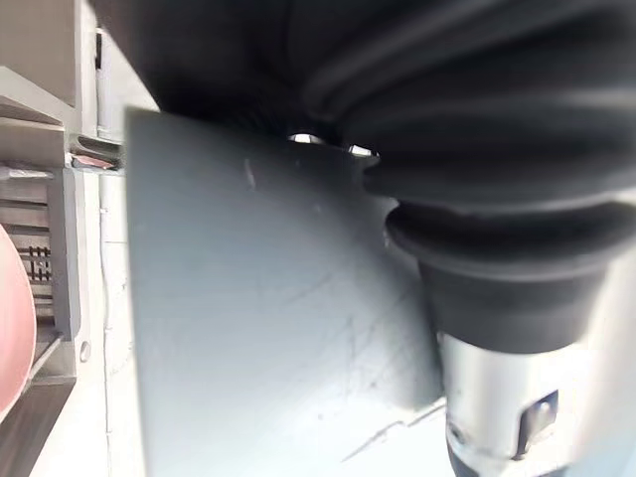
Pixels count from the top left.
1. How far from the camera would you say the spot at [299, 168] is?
approximately 7.7 centimeters
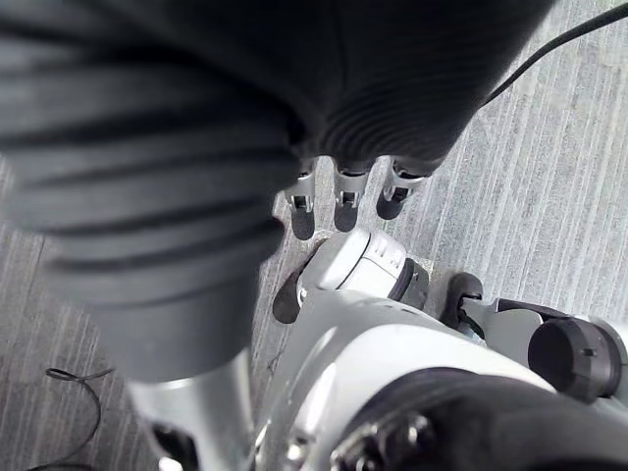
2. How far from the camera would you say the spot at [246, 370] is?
approximately 7.7 centimeters
